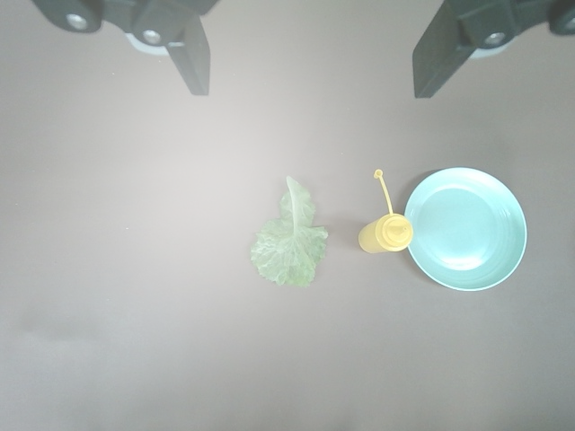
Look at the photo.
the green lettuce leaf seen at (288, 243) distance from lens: 55.0 cm
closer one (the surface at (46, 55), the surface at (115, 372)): The surface at (115, 372)
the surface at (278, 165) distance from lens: 59.4 cm
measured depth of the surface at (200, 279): 56.4 cm
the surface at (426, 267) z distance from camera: 54.8 cm
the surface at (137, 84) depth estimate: 61.5 cm
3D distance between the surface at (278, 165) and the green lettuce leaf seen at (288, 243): 13.8 cm
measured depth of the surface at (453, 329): 55.3 cm
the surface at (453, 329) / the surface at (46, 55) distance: 84.8 cm
